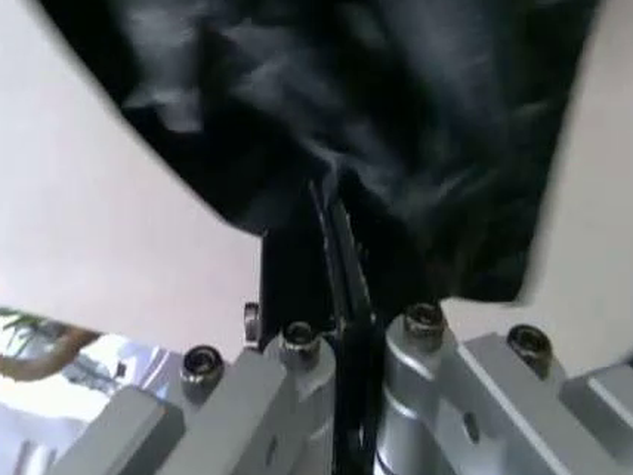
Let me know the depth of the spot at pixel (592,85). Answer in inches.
That's 15.5 in.
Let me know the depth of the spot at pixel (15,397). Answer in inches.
That's 41.6 in.
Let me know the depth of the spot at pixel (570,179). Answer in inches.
That's 17.8 in.
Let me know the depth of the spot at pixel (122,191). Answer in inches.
That's 18.0 in.
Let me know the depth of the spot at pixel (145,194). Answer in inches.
That's 18.1 in.
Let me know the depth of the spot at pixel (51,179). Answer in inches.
That's 17.5 in.
